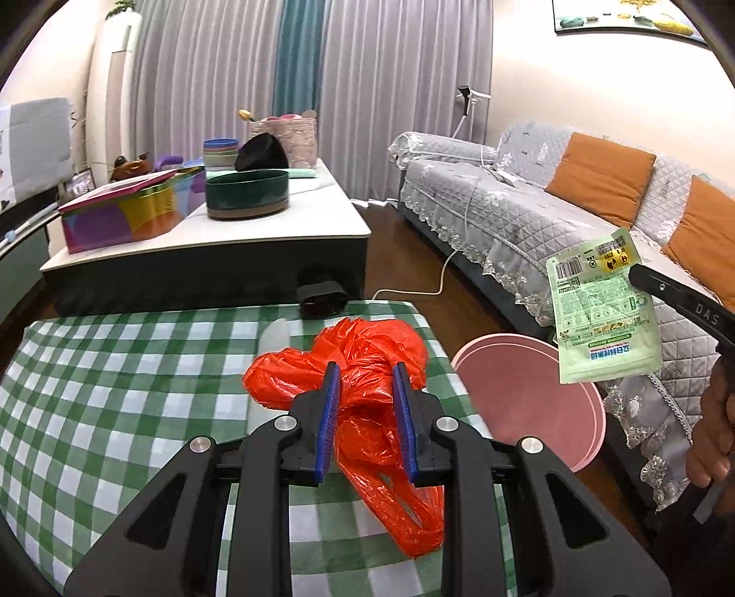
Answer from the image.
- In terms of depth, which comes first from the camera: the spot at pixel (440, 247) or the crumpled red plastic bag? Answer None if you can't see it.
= crumpled red plastic bag
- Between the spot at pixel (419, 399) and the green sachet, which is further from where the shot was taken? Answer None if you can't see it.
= green sachet
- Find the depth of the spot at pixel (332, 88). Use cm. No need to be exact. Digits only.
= 162
